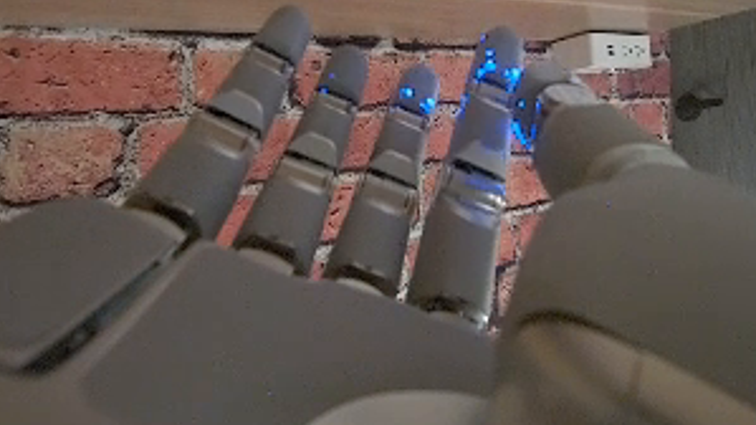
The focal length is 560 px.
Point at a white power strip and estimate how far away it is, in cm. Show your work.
Pixel: (600, 49)
Endpoints: (549, 51), (651, 51)
Size in pixels = 651 - 549 = 102 px
True size: about 15.0 cm
Distance = focal length * true size / size in pixels = 560 * 15.0 / 102 = 82.4 cm
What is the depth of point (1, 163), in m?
0.451
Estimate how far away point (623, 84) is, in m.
0.928
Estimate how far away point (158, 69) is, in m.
0.521
